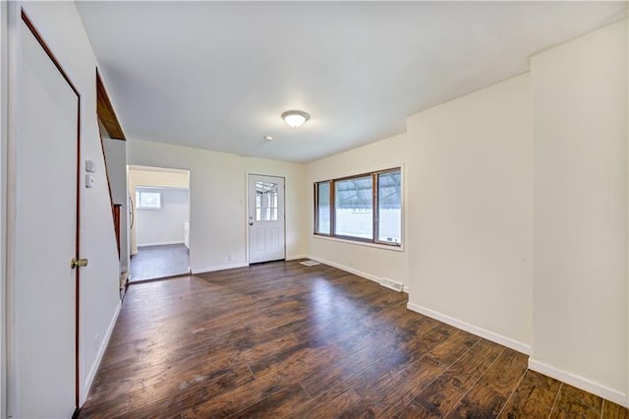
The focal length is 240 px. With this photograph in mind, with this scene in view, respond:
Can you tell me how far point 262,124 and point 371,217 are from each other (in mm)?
2389

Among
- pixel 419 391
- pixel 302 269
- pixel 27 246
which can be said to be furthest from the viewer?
pixel 302 269

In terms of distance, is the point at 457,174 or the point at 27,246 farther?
the point at 457,174

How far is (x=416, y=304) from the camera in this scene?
2.86 metres

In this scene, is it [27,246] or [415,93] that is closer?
[27,246]

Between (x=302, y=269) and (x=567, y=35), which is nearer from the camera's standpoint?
(x=567, y=35)

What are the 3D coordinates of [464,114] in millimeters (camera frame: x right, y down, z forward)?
(1509, -955, 2430)

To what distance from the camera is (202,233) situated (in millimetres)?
4590

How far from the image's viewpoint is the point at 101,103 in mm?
2418

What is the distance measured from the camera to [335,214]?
5.16 m

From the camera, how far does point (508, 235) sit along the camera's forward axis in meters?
2.13

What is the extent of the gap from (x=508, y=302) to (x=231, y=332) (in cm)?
257

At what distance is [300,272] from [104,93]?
365cm

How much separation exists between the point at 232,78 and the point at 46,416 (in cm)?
240

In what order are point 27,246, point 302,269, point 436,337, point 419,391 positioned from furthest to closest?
point 302,269
point 436,337
point 419,391
point 27,246

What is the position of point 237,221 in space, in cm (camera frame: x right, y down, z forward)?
(-160, 25, 500)

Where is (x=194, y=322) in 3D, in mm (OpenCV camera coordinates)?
(-1293, 1209, 2592)

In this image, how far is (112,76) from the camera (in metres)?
2.09

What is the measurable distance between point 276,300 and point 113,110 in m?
2.90

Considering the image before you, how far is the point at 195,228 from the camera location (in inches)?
178

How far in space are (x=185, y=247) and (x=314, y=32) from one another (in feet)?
25.4

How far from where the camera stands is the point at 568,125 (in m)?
1.70

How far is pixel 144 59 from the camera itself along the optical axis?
1.88 m
